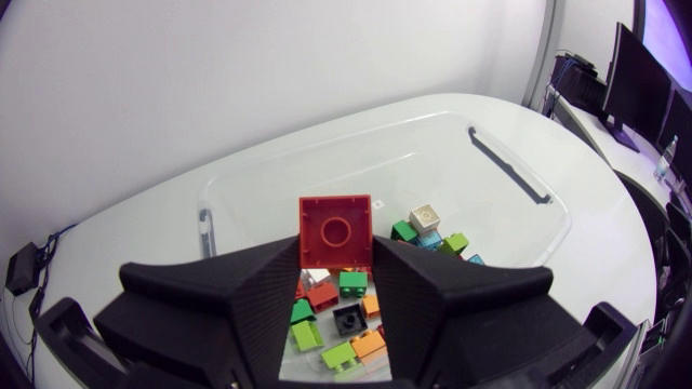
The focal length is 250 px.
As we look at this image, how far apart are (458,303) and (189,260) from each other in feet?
1.269

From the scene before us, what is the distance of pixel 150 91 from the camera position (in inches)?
13.33

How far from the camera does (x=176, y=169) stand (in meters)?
0.461

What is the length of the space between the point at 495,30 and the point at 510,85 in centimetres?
43.3

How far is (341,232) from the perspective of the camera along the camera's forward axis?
108mm

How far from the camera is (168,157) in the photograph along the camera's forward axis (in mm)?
434

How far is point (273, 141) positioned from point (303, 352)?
16.73 inches

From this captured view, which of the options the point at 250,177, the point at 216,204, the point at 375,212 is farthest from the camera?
the point at 375,212

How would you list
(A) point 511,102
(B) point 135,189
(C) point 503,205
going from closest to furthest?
(C) point 503,205 → (B) point 135,189 → (A) point 511,102

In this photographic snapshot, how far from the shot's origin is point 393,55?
564 mm

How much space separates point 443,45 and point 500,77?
19.87 inches

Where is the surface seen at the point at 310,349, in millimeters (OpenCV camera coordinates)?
(-28, 197, 227)

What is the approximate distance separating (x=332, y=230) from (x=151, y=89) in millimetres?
449

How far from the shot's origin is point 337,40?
0.474 m

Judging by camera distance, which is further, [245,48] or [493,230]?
[245,48]

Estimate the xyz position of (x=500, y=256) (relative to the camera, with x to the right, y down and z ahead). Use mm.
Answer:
(194, 95, 232)

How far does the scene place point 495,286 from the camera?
38mm

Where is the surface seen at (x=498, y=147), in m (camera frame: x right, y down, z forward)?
(0.171, -0.030, 0.216)

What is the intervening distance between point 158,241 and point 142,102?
0.850 feet

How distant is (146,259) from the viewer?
1.005ft

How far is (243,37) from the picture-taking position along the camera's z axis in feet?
1.237

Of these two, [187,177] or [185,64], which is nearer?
[185,64]
